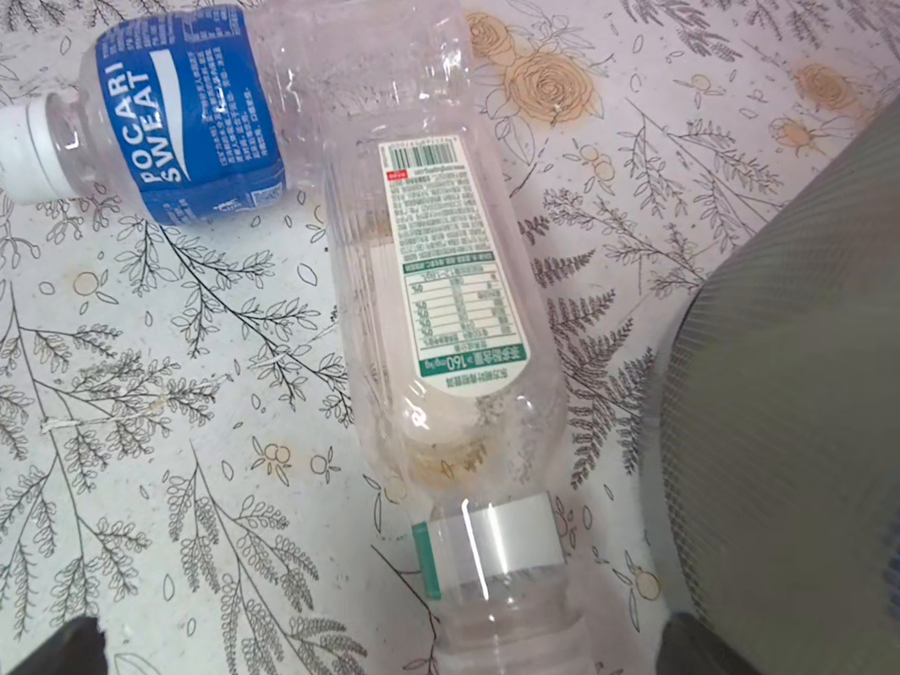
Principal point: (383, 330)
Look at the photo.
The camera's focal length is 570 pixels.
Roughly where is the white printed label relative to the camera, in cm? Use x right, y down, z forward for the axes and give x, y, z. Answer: 2.4, 0.6, 14.9
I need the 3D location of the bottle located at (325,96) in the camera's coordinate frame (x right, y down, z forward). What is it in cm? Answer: -1.8, -7.0, 18.4
